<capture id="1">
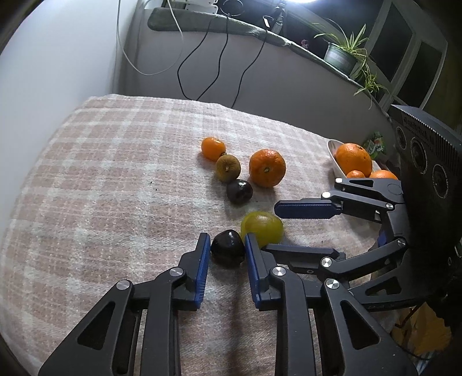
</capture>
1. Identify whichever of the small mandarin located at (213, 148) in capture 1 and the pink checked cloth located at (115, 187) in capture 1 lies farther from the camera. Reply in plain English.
Of the small mandarin located at (213, 148) in capture 1 and the pink checked cloth located at (115, 187) in capture 1, the one farther from the camera is the small mandarin.
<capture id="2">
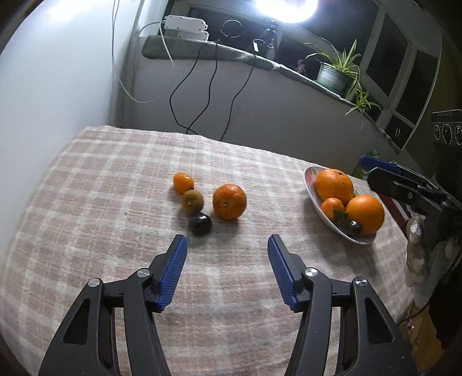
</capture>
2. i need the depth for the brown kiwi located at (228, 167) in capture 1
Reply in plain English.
The photo places the brown kiwi located at (228, 167) in capture 1 at a depth of 16.8 centimeters.
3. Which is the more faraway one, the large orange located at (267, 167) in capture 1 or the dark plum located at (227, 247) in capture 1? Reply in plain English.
In terms of distance to the camera, between the large orange located at (267, 167) in capture 1 and the dark plum located at (227, 247) in capture 1 the larger belongs to the large orange.
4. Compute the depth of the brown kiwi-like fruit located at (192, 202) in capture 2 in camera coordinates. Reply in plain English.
In camera coordinates, the brown kiwi-like fruit located at (192, 202) in capture 2 has a depth of 18.9 centimeters.
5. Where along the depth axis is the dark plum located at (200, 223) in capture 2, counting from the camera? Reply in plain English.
The depth of the dark plum located at (200, 223) in capture 2 is 17.7 centimeters.
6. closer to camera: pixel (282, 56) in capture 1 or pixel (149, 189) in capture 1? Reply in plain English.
From the camera's viewpoint, the closer of pixel (282, 56) in capture 1 and pixel (149, 189) in capture 1 is pixel (149, 189) in capture 1.
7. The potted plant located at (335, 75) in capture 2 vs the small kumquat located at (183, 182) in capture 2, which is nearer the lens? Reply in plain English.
In the depth comparison of the potted plant located at (335, 75) in capture 2 and the small kumquat located at (183, 182) in capture 2, the closer one is the small kumquat.
